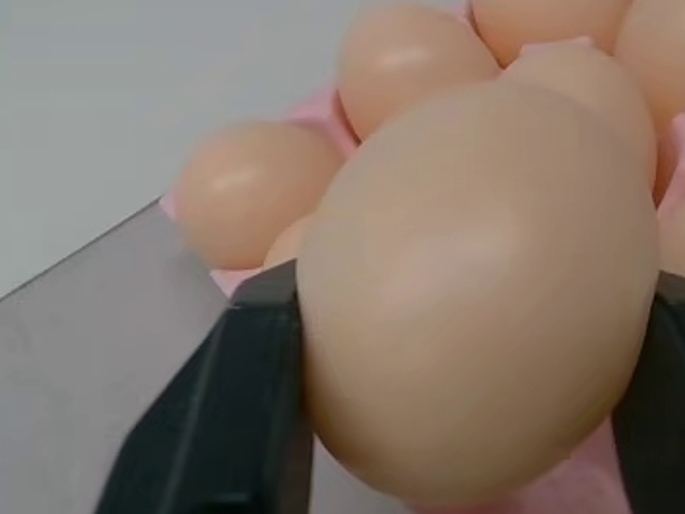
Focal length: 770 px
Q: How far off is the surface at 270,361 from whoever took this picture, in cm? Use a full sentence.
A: The camera depth at the surface at 270,361 is 7.3 centimetres.
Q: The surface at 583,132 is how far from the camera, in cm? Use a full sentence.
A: The surface at 583,132 sits 8.1 centimetres from the camera.
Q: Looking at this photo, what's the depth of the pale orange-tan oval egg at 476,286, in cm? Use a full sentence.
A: As far as I can tell, the pale orange-tan oval egg at 476,286 is 7.2 centimetres from the camera.
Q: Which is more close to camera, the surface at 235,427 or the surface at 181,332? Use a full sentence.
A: Between the surface at 235,427 and the surface at 181,332, the one closer to the camera is the surface at 235,427.
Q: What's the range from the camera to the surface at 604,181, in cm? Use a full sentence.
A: The camera sees the surface at 604,181 at a depth of 7.8 centimetres.
